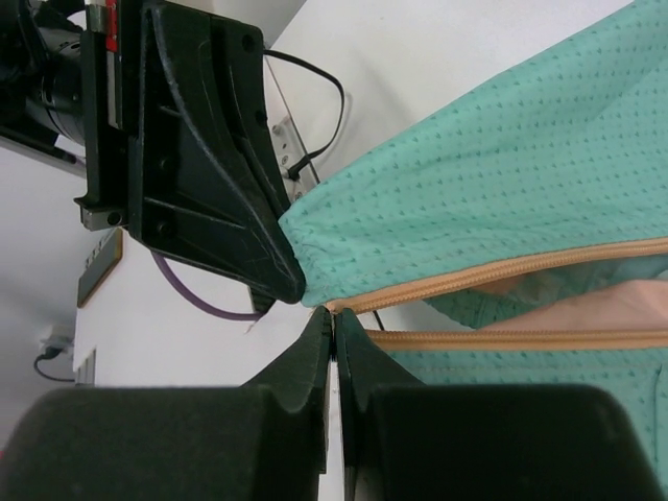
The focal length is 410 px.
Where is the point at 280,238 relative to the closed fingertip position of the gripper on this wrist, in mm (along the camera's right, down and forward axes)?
(-19, -26, 26)

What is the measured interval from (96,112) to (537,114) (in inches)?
7.44

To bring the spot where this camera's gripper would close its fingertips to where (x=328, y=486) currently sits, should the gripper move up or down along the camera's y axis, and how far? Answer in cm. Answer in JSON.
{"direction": "down", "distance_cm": 15.1}

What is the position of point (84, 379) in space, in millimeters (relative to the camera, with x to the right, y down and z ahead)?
(-425, 236, 716)

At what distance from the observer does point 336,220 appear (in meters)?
0.173

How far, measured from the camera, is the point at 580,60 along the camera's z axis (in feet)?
0.628

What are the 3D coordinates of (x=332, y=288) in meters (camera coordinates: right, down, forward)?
(0.000, 0.017, 0.164)

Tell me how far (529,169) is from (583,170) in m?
0.029

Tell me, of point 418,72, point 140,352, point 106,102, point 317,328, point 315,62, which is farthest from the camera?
point 140,352

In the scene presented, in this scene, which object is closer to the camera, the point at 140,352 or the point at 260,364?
the point at 260,364

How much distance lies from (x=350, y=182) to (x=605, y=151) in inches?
5.26

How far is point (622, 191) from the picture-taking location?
197mm

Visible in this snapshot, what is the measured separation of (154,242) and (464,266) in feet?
0.424

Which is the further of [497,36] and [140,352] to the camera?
[140,352]

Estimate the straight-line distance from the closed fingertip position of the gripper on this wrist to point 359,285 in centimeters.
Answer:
1.9

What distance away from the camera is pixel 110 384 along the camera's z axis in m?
0.633

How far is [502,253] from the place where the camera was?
167 mm

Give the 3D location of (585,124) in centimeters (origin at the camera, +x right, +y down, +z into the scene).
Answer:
(12.7, -5.9, 20.6)

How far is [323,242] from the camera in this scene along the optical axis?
0.169m

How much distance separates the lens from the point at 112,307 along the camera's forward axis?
71.8cm

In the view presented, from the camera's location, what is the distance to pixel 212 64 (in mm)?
168

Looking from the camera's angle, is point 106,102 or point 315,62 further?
point 315,62

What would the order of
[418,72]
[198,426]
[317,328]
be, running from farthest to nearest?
1. [418,72]
2. [317,328]
3. [198,426]

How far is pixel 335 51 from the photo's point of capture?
448 mm

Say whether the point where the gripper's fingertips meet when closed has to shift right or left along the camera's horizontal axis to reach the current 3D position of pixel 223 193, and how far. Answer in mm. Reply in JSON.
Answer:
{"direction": "left", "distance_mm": 41}

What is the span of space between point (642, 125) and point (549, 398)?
233mm

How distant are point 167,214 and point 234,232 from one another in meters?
0.032
